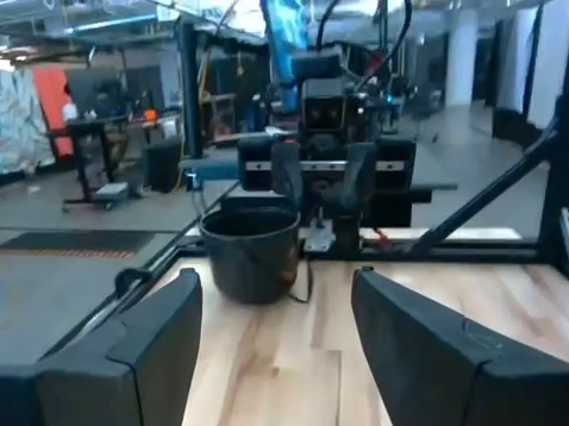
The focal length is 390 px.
estimated width of the black bucket near column 257, row 255	0.15 meters
